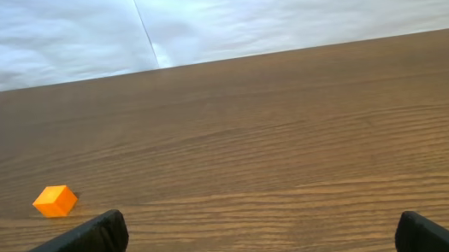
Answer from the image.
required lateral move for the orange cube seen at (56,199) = left
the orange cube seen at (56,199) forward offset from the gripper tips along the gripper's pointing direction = 0.17 m
